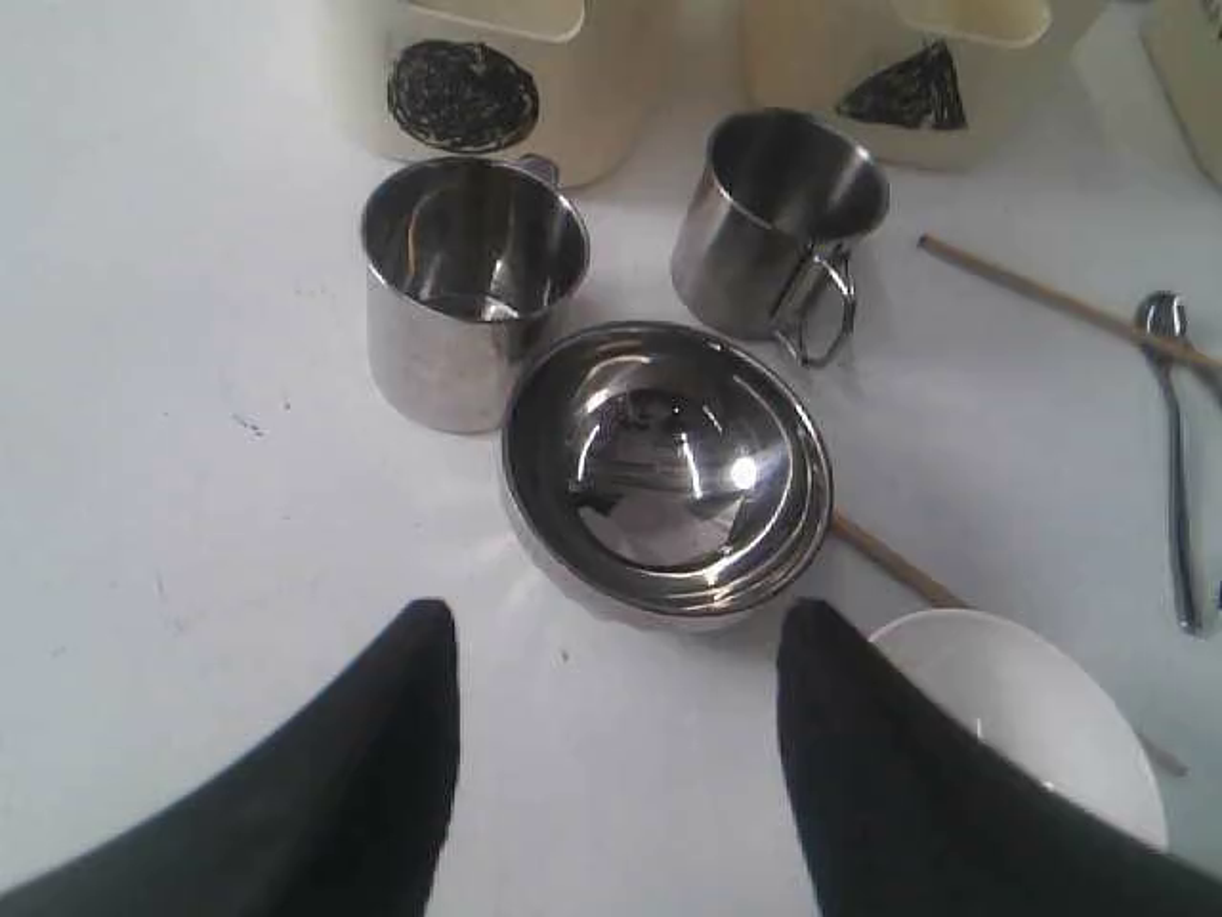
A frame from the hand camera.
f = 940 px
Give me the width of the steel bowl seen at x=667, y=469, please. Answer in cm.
Approximately 11.4 centimetres.
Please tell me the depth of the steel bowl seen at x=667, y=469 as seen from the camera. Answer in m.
Approximately 0.347 metres.
